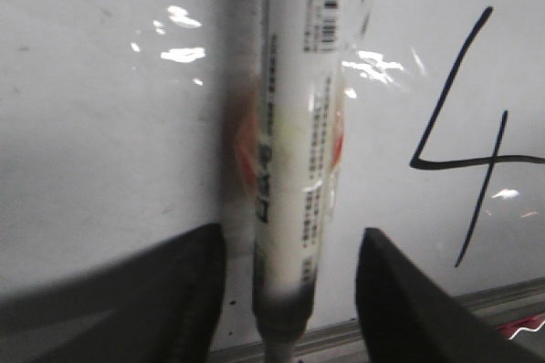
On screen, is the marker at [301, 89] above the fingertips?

Yes.

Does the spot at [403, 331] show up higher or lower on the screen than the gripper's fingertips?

The spot at [403, 331] is lower in the picture.

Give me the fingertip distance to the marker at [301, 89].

Around 5.0 centimetres to the marker at [301, 89].

